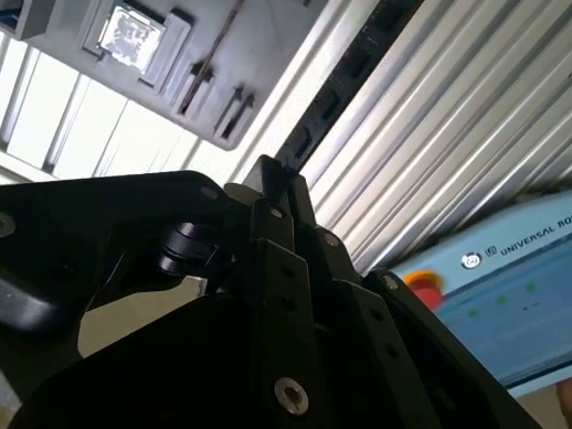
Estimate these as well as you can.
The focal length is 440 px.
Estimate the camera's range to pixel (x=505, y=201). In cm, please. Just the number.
39.5
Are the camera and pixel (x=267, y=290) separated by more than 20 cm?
no
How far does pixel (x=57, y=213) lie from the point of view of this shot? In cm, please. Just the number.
7.9
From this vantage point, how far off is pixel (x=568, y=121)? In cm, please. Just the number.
35.8
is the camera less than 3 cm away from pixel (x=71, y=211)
no
